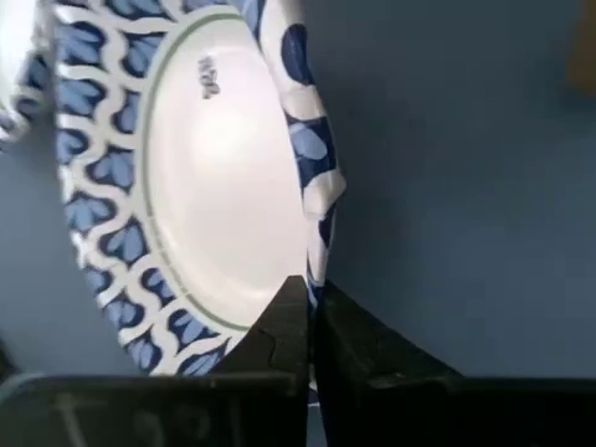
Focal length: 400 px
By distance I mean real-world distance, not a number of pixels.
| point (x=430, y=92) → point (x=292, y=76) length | 0.091 m. |
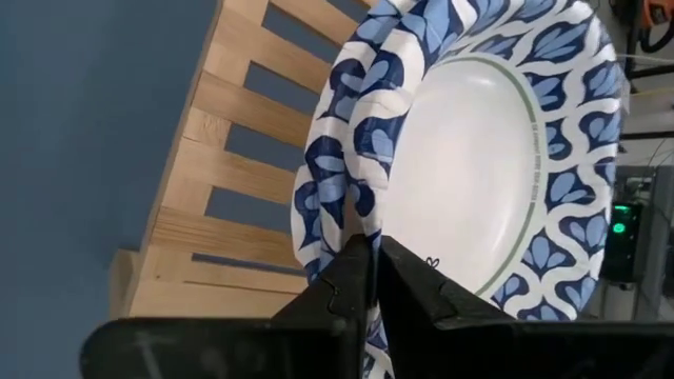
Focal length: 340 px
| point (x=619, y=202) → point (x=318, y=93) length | 3.131 m. |
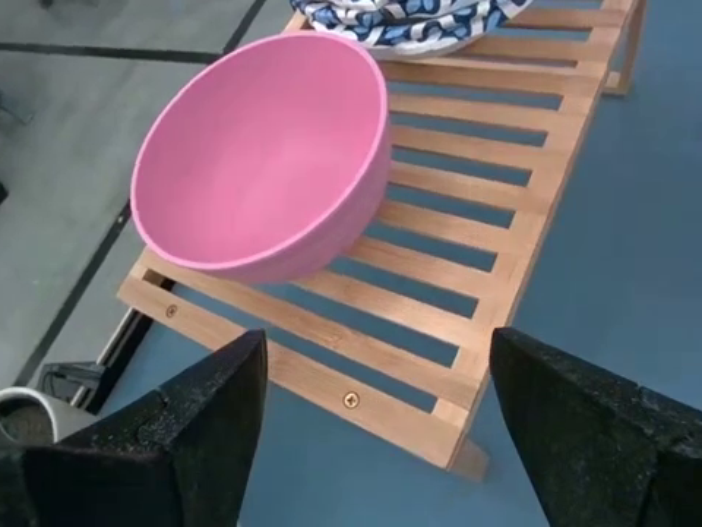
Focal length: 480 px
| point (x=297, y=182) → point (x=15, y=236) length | 2.420 m. |
